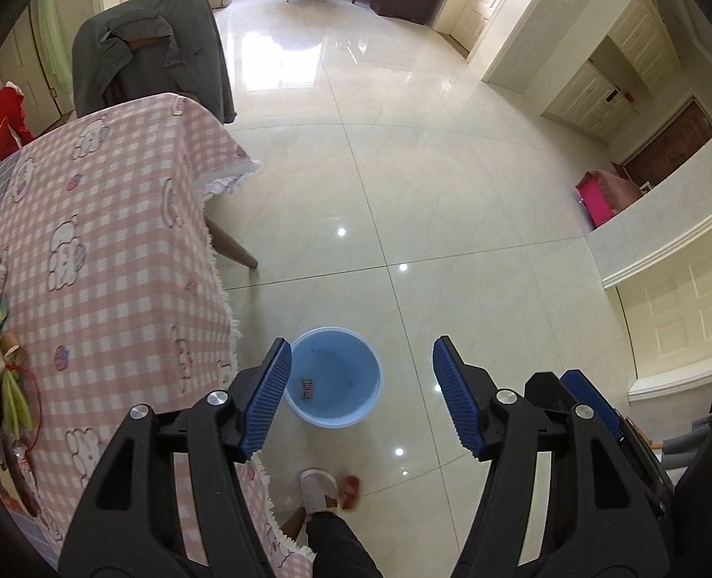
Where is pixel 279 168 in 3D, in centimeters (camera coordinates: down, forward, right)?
(-49.7, 108.5, -32.1)

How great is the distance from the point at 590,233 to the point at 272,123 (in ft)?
6.761

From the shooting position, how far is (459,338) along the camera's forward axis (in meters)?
1.016

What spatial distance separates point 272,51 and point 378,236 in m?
1.619

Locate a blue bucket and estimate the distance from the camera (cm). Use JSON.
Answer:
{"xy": [335, 378], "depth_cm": 84.8}

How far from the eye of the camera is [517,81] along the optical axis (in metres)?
1.896

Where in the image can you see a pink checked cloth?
(107, 262)

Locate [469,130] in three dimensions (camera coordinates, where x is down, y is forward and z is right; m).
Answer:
(-0.993, 1.490, 0.719)

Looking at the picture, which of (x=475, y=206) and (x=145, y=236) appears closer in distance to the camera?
(x=145, y=236)

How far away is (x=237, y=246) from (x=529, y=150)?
6.660 ft

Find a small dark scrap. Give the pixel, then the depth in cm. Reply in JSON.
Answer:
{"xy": [308, 388], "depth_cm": 82.7}

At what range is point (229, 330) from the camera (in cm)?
36.3

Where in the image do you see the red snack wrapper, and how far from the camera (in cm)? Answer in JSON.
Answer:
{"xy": [350, 486], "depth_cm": 76.6}

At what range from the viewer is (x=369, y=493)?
2.518 ft

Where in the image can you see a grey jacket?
[153, 46]

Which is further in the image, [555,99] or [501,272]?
[555,99]

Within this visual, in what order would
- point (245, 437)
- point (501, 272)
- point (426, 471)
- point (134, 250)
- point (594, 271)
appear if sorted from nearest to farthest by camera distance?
point (245, 437)
point (134, 250)
point (426, 471)
point (501, 272)
point (594, 271)

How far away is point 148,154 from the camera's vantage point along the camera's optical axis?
0.217 metres

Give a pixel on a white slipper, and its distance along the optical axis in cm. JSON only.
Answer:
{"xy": [317, 486], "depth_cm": 71.1}

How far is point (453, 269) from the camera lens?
3.634ft

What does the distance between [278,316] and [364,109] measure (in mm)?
1188

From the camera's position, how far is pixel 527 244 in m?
1.268

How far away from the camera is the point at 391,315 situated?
3.240ft
